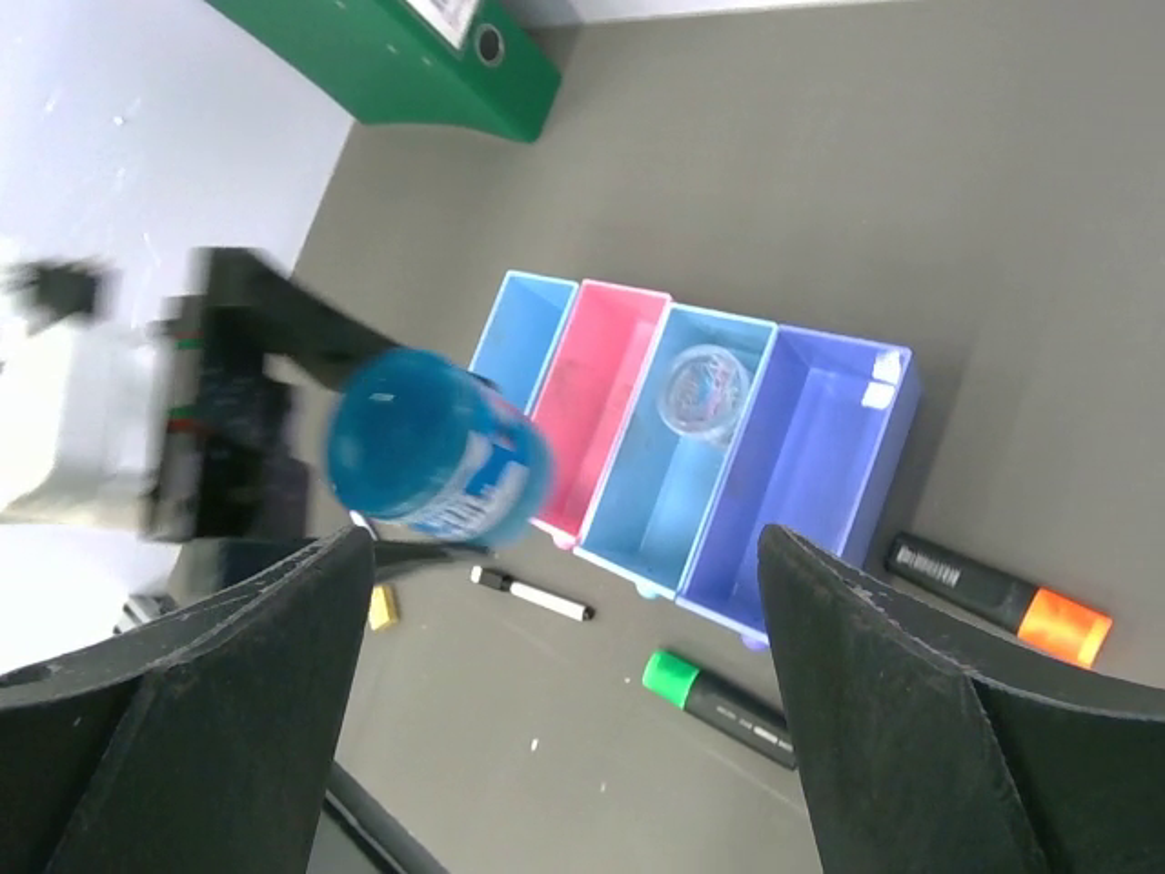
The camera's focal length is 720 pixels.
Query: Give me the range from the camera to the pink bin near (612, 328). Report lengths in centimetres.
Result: 52.2 centimetres.
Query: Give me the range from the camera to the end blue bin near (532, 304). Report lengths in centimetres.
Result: 55.5 centimetres.
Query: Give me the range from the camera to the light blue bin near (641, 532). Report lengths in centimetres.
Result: 49.4 centimetres.
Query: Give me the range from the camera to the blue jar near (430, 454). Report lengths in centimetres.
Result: 24.4 centimetres.
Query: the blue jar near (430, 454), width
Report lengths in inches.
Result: Probably around 2.3 inches.
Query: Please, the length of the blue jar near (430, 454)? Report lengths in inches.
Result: 3.4 inches, roughly.
